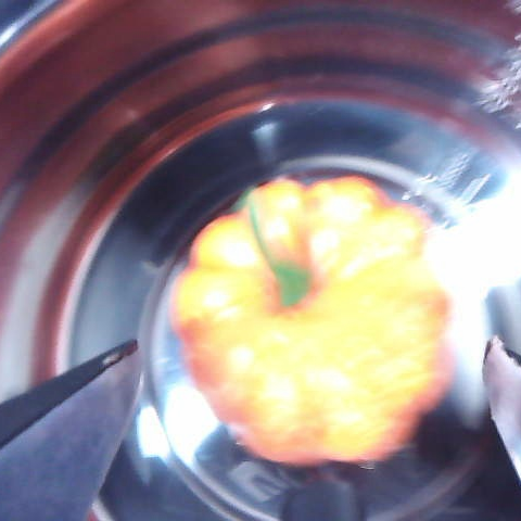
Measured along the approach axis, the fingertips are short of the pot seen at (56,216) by 1.7 inches.
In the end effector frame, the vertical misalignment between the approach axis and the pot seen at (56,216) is 1.0 inches up.
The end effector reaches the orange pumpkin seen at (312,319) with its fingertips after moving 0.0 inches left, 0.6 inches up and 0.3 inches back.
